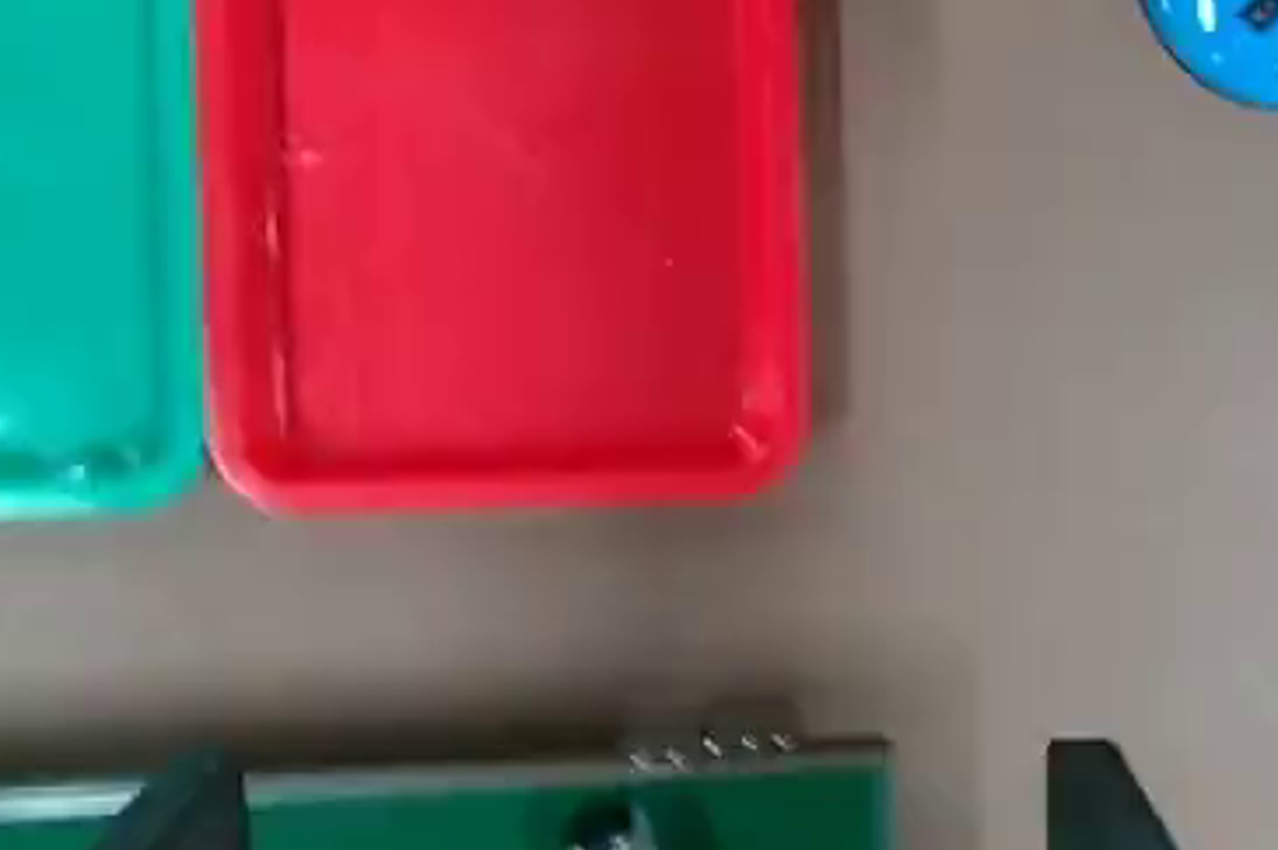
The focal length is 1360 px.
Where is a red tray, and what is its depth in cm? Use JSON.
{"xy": [505, 208], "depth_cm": 62.3}
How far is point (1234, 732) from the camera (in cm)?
63.7
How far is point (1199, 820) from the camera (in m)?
0.636
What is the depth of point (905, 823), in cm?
63.2
